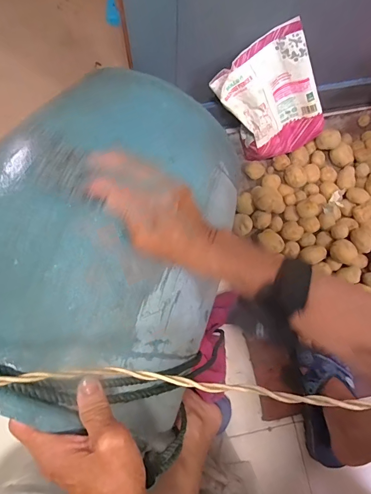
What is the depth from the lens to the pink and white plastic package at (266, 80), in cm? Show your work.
Edge pixels: (251, 44), (303, 145)
Actual size across the line of sight: about 19.3 cm
Size in the image = sqrt((303 - 251)^2 + (145 - 44)^2) = 114 px
Focal length: about 350 px
Depth = focal length * actual size / size in the image = 350 * 19.3 / 114 = 59.3 cm
